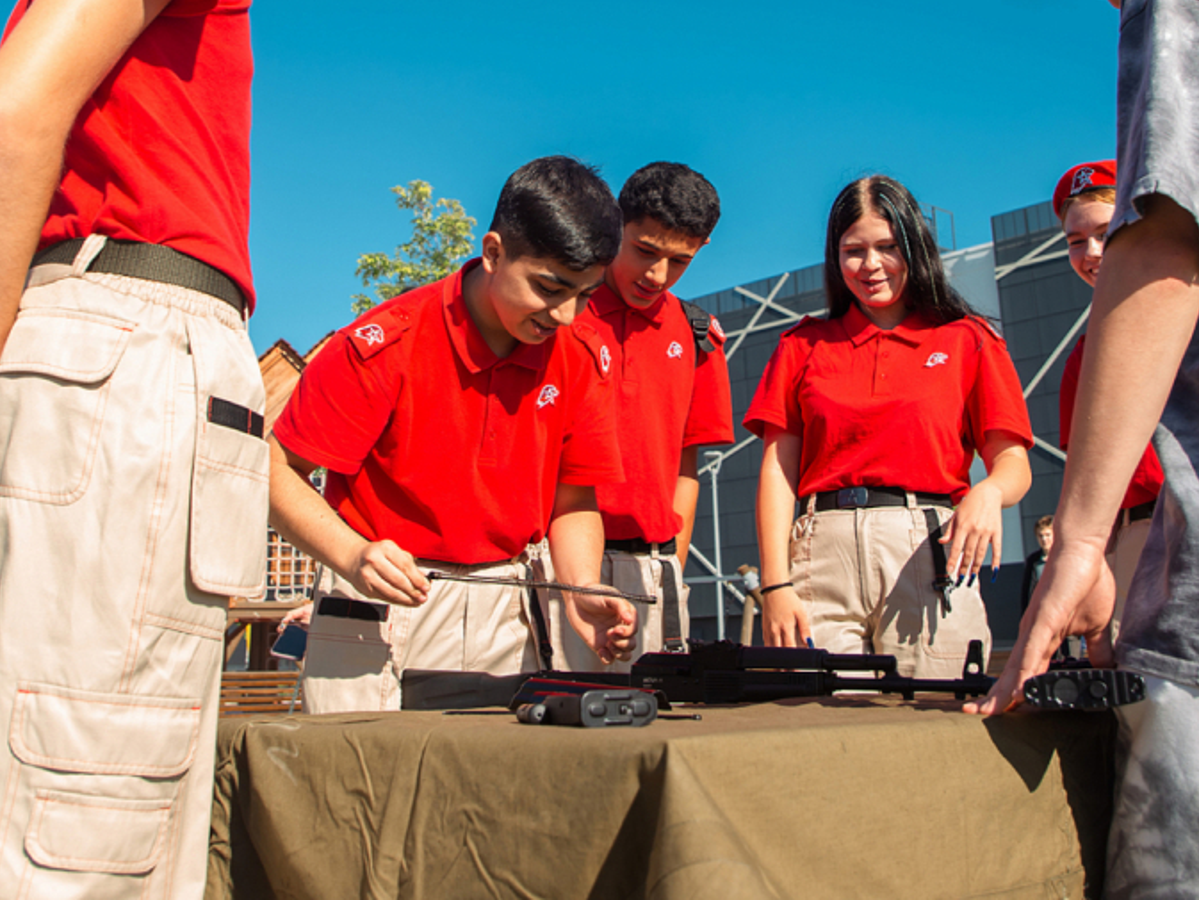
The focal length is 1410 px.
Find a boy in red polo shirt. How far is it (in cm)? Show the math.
Location: (462, 457)
Edge pixels: (369, 710), (565, 157)
Size in the image = √((565 - 369)² + (710 - 157)²) = 587 px
Actual size ≈ 85.7 cm
Depth = focal length · actual size / size in the image = 1410 · 85.7 / 587 = 205.9 cm
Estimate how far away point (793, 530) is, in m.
2.534
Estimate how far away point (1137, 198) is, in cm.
114.0
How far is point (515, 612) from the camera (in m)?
2.099
